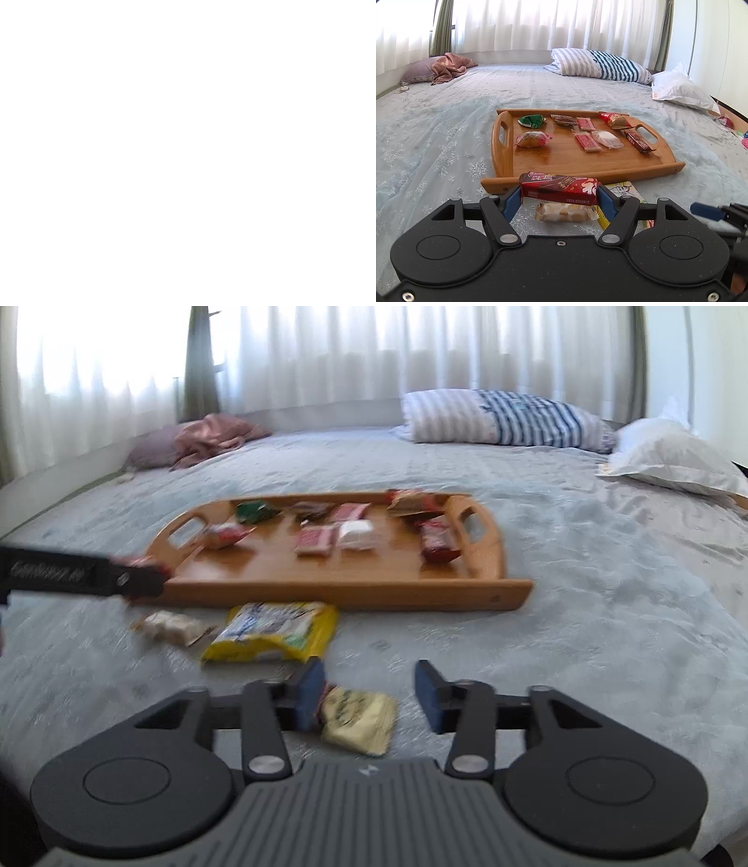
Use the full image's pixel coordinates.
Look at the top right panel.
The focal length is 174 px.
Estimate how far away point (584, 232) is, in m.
0.183
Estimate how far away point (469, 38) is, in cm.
123.1
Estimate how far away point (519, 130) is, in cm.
35.9
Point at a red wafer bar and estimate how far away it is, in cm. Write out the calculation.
Pixel: (559, 189)
Edge pixels: (520, 184), (596, 192)
Span in the image = sqrt((596 - 520)^2 + (192 - 184)^2) = 76 px
Real span ≈ 6.3 cm
Depth = focal length * real span / span in the image = 174 * 6.3 / 76 = 14.4 cm
